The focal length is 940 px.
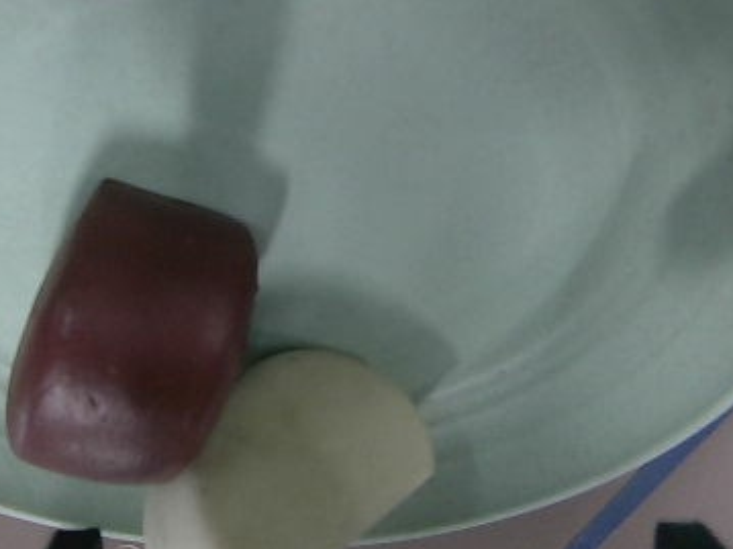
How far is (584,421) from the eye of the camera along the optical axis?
0.216m

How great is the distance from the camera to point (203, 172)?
169 millimetres

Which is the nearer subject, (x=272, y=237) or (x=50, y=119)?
(x=50, y=119)

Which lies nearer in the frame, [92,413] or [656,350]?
[92,413]

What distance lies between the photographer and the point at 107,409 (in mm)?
157

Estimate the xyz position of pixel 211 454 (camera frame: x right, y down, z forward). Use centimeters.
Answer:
(-3.0, 3.5, 18.5)

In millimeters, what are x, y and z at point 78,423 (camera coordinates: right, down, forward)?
(-48, 25, 158)

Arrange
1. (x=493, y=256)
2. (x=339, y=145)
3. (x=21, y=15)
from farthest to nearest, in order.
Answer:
(x=493, y=256) → (x=339, y=145) → (x=21, y=15)

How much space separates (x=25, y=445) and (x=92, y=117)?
0.059 metres

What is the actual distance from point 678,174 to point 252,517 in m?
0.101

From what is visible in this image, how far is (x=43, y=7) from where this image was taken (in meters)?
0.139

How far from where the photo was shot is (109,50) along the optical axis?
14.7cm

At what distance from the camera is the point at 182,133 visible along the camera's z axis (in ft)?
0.530

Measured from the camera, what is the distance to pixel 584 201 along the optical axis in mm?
180

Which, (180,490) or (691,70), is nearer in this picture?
(691,70)

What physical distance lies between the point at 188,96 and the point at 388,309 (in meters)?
0.071

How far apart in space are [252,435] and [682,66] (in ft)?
0.343

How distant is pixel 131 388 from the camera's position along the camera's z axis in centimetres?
15.7

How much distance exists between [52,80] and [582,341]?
12.3cm

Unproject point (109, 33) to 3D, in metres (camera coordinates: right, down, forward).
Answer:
(-0.040, -0.038, 0.144)

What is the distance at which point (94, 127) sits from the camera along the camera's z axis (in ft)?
0.522

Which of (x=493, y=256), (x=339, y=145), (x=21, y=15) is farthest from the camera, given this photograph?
(x=493, y=256)
